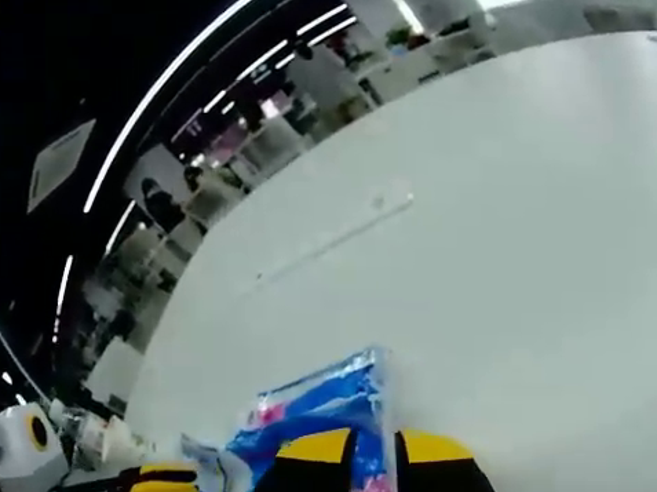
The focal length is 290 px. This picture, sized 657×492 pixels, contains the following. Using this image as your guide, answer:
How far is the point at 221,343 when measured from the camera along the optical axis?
1.205 ft

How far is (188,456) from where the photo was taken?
0.731ft

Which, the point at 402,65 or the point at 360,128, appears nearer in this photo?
the point at 360,128

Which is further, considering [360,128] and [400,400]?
[360,128]

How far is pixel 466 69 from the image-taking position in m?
0.658

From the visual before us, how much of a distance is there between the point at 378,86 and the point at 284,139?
110.8cm

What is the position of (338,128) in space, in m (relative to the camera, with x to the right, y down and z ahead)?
(0.064, -1.135, 2.671)

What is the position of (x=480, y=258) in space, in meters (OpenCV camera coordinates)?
(0.112, 0.007, 0.198)

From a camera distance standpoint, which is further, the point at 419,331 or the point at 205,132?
the point at 205,132

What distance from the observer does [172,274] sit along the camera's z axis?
3.680 m

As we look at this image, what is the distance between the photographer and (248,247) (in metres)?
0.573

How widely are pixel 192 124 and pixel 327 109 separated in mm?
1679

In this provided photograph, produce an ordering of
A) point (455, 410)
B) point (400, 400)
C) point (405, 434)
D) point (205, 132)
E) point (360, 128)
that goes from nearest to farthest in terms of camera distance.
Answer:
point (405, 434)
point (455, 410)
point (400, 400)
point (360, 128)
point (205, 132)

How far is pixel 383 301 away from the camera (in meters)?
0.231

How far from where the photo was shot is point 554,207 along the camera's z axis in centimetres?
18.2

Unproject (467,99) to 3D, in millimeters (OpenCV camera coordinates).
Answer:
(246, -288, 459)

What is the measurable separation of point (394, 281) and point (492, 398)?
0.131 metres

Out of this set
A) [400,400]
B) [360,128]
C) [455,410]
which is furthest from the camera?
[360,128]

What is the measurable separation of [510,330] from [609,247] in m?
0.096

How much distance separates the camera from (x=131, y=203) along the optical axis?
4081 mm

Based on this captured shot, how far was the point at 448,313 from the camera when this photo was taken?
0.598ft

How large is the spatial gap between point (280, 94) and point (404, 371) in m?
3.312

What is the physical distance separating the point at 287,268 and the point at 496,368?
29.7 centimetres
